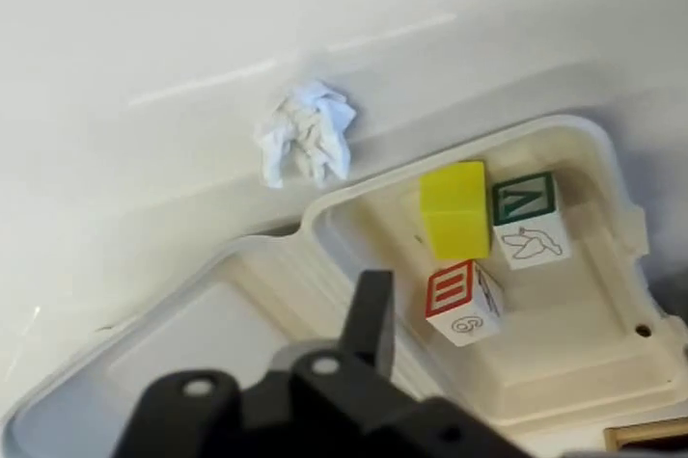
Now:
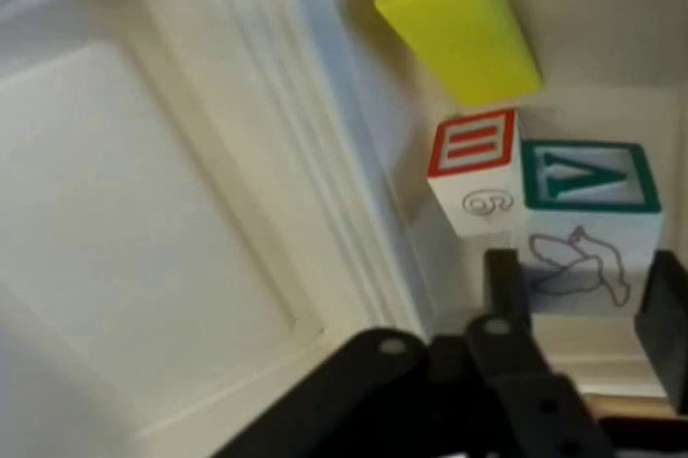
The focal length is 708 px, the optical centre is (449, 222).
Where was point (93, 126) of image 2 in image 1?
[222, 330]
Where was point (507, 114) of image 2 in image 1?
[468, 263]
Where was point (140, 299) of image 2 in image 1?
hidden
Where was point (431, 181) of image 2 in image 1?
[429, 319]
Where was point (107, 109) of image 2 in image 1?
[228, 318]
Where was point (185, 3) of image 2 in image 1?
[262, 255]
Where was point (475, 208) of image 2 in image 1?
[461, 329]
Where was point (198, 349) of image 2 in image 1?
hidden
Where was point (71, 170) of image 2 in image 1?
[214, 358]
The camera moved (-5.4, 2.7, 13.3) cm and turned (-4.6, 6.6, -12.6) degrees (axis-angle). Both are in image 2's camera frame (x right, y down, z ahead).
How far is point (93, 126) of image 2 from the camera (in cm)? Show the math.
Match in image 1: (222, 330)
Lens distortion: small
Corrected for the turn = (222, 330) rotated by (4.6, -6.6, 12.6) degrees = (118, 213)
Parallax in y = 213 − 126 = 87 px
Pixels from centre = 213 − 222 = -9 px
Depth = (focal length × move down − pixels from centre × move ahead) / parallax = (708 × 2.7 − (-9) × 13.3) / 87 = (1911.6 − (-119.7)) / 87 = 2031.3 / 87 = 23.3 cm
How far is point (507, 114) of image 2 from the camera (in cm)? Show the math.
Match in image 1: (468, 263)
Lens distortion: small
Corrected for the turn = (468, 263) rotated by (4.6, -6.6, 12.6) degrees = (384, 201)
Parallax in x = 384 − 507 = -123 px
Pixels from centre = 384 − 449 = -65 px
Depth = (focal length × move right − pixels from centre × move ahead) / parallax = (708 × (-5.4) − (-65) × 13.3) / (-123) = (-3823.2 − (-864.5)) / (-123) = -2958.7 / (-123) = 24.1 cm
